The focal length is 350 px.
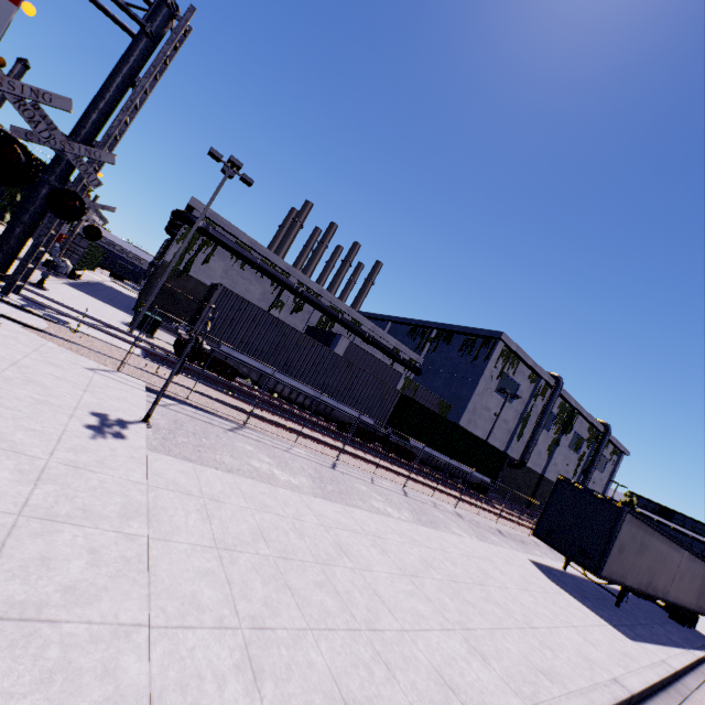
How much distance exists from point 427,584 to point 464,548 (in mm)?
4789

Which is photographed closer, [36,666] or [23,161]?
[36,666]

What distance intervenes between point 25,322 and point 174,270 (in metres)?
21.6

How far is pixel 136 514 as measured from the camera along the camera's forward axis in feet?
14.5

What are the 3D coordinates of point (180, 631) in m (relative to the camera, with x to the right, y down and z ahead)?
(-1.55, 2.51, 3.17)

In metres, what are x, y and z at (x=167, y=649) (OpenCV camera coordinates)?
(-1.55, 2.49, 2.96)

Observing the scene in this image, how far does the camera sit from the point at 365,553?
6820 millimetres

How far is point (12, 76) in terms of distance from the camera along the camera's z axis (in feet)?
21.3

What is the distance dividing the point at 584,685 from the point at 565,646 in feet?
4.81

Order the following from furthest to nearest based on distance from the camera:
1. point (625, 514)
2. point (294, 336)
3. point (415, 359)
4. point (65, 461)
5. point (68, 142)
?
point (415, 359) → point (294, 336) → point (625, 514) → point (68, 142) → point (65, 461)

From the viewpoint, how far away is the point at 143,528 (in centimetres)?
426

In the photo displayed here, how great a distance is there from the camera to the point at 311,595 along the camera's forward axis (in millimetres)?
4676

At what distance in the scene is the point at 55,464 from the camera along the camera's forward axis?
4559 millimetres

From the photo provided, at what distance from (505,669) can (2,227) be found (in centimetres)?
7065

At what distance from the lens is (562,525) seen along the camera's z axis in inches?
566

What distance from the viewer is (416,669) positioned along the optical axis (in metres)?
4.35

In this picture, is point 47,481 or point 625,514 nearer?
point 47,481

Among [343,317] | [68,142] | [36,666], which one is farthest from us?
[343,317]

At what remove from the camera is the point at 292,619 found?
4059 mm

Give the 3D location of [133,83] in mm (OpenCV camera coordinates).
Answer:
(-5316, -6548, 8570)

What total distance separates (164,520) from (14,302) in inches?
458

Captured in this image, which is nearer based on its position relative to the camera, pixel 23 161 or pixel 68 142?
pixel 23 161

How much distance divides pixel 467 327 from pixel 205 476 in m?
38.4
